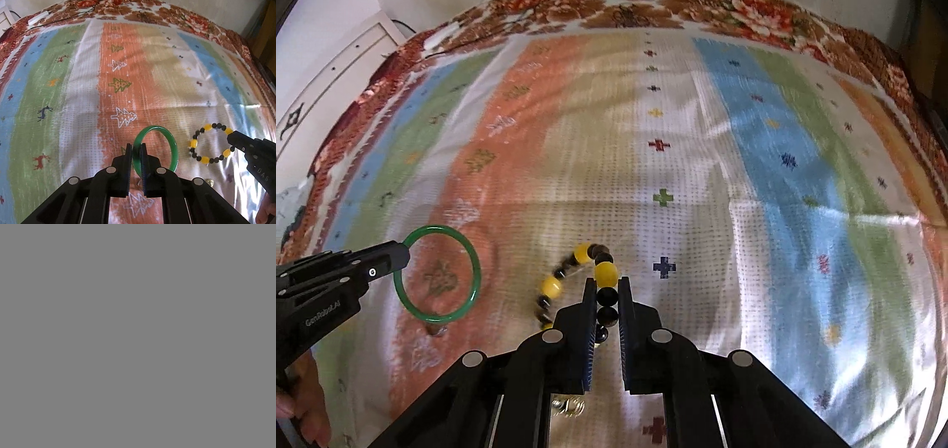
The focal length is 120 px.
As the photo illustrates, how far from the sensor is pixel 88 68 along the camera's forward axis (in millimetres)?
234

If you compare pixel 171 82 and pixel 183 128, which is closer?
pixel 183 128

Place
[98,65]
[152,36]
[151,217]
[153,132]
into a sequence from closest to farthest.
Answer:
[151,217] → [153,132] → [98,65] → [152,36]

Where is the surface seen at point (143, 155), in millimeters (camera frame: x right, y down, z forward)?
(5, 36, 95)

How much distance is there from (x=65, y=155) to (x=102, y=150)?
56 millimetres

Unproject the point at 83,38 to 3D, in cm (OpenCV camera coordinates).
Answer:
(-16.3, -22.6, 29.0)

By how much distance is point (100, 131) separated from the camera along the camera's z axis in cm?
17.3

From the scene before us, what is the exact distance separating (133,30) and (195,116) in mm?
348

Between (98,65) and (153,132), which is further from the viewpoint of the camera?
(98,65)

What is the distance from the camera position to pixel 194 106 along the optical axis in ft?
0.750

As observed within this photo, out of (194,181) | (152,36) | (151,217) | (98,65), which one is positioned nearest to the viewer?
(194,181)

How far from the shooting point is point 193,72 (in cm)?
29.1

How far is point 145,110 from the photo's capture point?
0.207 m

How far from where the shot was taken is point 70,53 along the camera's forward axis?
0.819ft

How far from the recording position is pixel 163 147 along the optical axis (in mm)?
180

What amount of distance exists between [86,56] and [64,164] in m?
0.239

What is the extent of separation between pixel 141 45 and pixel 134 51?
1.66 inches

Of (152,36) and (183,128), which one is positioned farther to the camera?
(152,36)

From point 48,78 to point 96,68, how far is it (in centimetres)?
11.2

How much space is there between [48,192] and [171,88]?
28.8 centimetres

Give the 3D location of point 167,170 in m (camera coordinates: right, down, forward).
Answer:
(0.021, 0.040, 0.075)

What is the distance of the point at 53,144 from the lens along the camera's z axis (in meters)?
0.144

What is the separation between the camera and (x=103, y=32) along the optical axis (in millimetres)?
321
